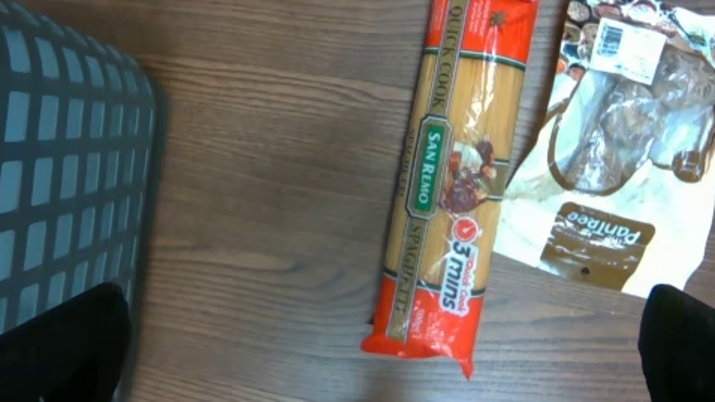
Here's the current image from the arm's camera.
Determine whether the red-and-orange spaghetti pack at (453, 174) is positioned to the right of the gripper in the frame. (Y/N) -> Y.
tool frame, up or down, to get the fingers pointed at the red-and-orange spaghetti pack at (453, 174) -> down
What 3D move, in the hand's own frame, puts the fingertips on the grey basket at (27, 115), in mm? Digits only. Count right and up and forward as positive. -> [-179, -25, 156]
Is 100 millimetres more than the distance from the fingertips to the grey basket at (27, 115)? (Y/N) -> N.
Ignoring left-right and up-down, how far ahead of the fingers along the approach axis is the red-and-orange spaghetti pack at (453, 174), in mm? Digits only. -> 252
